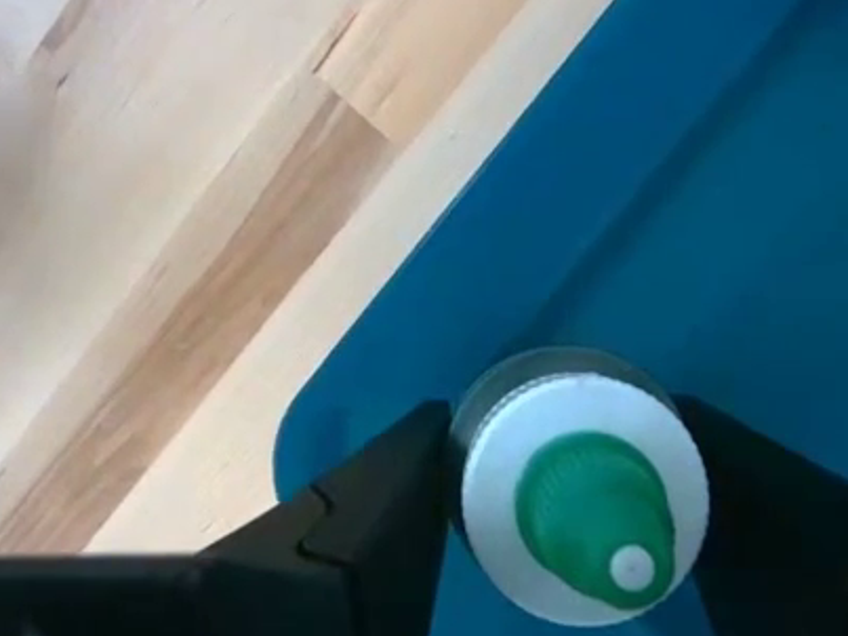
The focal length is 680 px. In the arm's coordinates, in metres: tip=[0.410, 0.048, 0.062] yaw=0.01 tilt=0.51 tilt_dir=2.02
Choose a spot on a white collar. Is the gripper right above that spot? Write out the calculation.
White collar: at (499, 540)
Going straight down, the gripper lands at: (566, 432)
Gap right in the image ≈ -0.005 m
Gap up in the image ≈ -0.012 m
Image right, in the arm's axes = (cos(yaw), sin(yaw)) = (cos(0.01), sin(0.01)) = (1.000, 0.010)
Image up, in the arm's axes = (-sin(yaw), cos(yaw)) = (-0.010, 1.000)
Move = gap right · image right + gap up · image up = -0.005 · (1.000, 0.010) + (-0.012) · (-0.010, 1.000) = (-0.005, -0.012) m
New position = tip + move = (0.410, 0.048) + (-0.005, -0.012) = (0.405, 0.036) m
Distance to move = √((-0.005)² + (-0.012)²) = 0.013 m
Lined up (within 0.02 m)? 0.013 < 0.02, so yes
